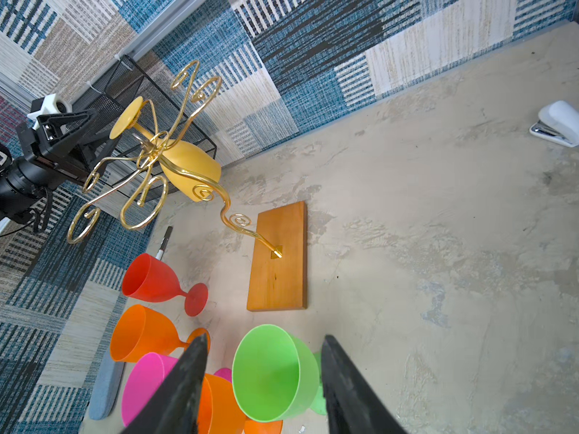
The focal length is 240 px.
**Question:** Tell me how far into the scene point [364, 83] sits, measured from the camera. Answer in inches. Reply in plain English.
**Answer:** The range from the camera to point [364, 83] is 24.1 inches.

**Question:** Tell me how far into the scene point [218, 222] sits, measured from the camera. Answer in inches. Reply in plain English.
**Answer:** The range from the camera to point [218, 222] is 26.8 inches.

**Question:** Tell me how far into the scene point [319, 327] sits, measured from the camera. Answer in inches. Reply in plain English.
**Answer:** The range from the camera to point [319, 327] is 16.4 inches.

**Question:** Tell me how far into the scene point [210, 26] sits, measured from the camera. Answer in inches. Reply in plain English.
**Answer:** The range from the camera to point [210, 26] is 20.2 inches.

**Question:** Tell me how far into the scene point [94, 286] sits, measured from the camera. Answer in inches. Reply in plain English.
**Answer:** The range from the camera to point [94, 286] is 27.7 inches.

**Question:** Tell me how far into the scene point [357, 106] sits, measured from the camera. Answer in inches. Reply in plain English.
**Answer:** The range from the camera to point [357, 106] is 26.1 inches.

